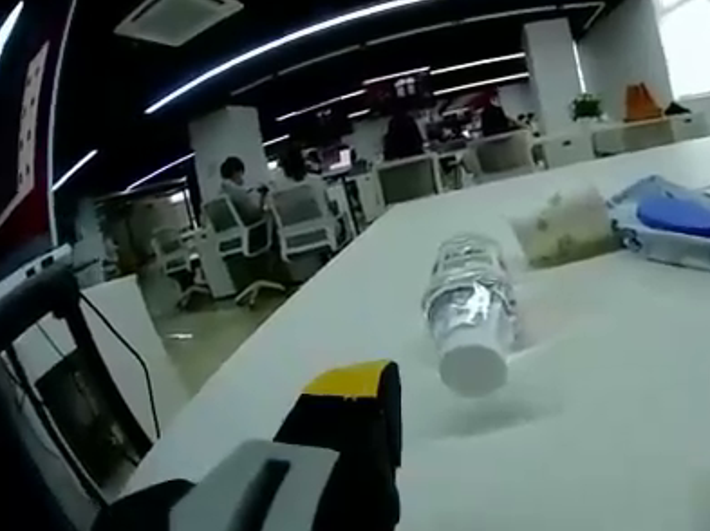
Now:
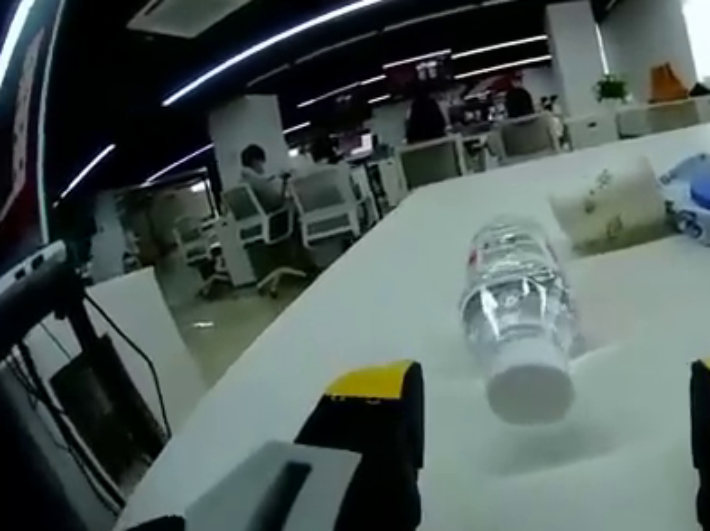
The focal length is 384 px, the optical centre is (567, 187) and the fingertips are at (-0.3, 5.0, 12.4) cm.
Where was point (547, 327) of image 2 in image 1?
[490, 322]
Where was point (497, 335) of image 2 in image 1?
[453, 326]
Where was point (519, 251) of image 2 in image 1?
[473, 262]
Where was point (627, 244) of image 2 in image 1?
[577, 258]
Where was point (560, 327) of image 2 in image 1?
[504, 325]
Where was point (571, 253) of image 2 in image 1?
[527, 266]
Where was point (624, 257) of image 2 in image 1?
[573, 269]
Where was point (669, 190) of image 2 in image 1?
[618, 210]
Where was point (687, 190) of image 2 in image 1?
[634, 210]
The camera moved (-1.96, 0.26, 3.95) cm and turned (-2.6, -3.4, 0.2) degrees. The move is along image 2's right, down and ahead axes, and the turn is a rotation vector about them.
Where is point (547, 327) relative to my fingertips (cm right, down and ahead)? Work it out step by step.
Same point in image 1: (490, 322)
Lens distortion: too large to triangulate
Depth by eye ≈ 14.6 cm
Right of the camera ≈ -0.8 cm
Down from the camera ≈ 5.6 cm
Offset = (right, down, depth) - fingertips = (-0.8, 5.6, 14.6) - (-0.3, 5.0, 12.4) = (-0.5, 0.6, 2.2) cm
Between the fingers? no
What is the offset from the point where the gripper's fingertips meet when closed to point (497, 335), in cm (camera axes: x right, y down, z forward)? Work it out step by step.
Same point in image 1: (453, 326)
Lens distortion: too large to triangulate
Depth by eye ≈ 14.2 cm
Right of the camera ≈ -2.7 cm
Down from the camera ≈ 5.8 cm
Offset = (right, down, depth) - fingertips = (-2.7, 5.8, 14.2) - (-0.3, 5.0, 12.4) = (-2.4, 0.8, 1.8) cm
Between the fingers? no
